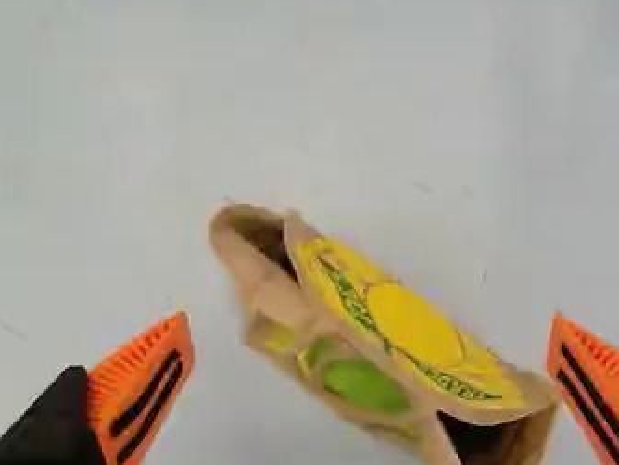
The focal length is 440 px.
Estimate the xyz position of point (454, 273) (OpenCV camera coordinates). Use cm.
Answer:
(26.0, 7.3, 76.0)

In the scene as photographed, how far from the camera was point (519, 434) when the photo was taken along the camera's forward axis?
46.2 cm

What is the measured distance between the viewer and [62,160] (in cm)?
82.9

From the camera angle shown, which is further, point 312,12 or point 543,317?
point 312,12

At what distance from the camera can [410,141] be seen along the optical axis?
2.618ft

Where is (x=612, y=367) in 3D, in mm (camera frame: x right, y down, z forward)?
(95, 43, 127)

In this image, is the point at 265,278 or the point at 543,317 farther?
the point at 543,317

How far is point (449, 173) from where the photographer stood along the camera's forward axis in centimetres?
78.5

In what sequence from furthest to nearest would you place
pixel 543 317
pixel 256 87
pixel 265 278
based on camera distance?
pixel 256 87
pixel 543 317
pixel 265 278

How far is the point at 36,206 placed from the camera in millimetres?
820

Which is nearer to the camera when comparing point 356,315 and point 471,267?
point 356,315

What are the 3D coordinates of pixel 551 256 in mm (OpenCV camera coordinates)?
(440, 44, 751)

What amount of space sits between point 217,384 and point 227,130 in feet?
1.44

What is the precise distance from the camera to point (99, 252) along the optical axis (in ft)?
2.64

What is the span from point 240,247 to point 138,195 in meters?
0.39

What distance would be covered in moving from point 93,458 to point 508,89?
86.8cm

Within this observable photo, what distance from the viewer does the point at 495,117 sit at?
793mm

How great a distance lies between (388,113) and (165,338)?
72.2 cm

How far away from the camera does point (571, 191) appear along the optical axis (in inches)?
30.09

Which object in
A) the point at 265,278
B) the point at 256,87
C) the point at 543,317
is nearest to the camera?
the point at 265,278

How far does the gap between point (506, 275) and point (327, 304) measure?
431 millimetres

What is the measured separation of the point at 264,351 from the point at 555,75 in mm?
743

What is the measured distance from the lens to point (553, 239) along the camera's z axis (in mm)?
755
